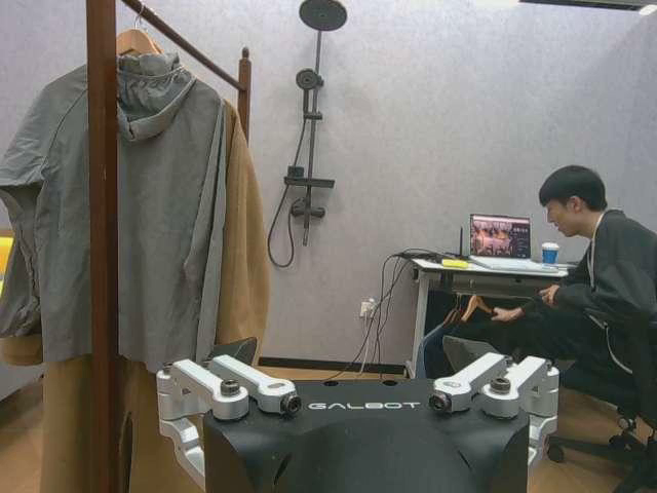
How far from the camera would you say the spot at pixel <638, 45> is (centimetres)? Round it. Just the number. 225
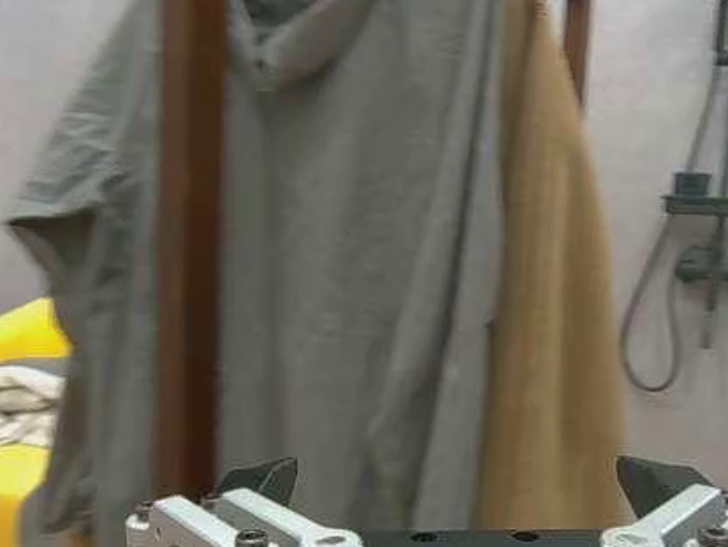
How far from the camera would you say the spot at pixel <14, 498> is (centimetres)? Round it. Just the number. 120
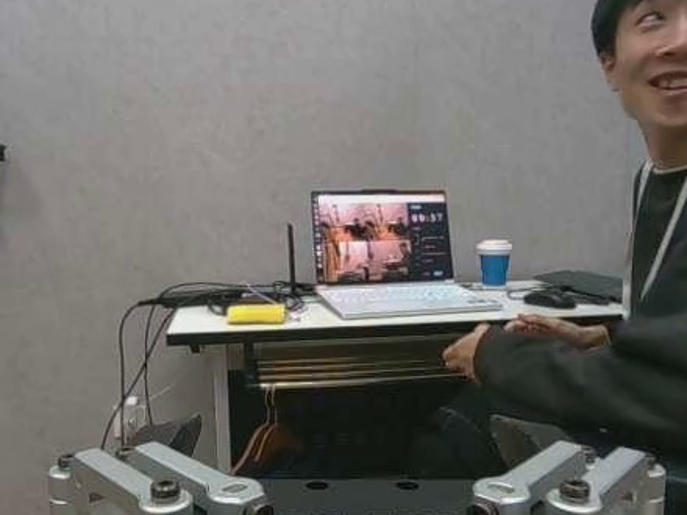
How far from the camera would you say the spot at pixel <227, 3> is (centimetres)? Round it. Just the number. 156
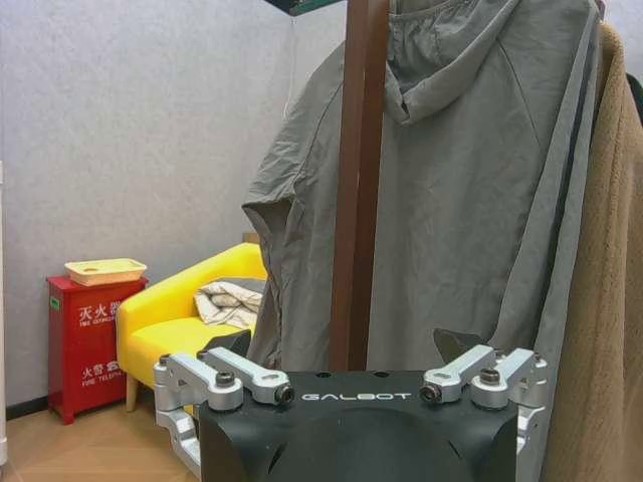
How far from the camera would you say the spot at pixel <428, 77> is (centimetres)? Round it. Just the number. 45
